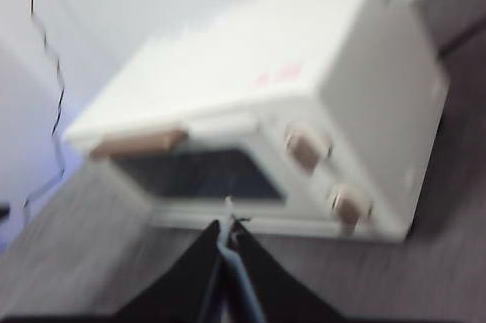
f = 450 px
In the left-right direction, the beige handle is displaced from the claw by 6.0 cm left.
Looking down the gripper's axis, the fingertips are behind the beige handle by 26.8 cm.
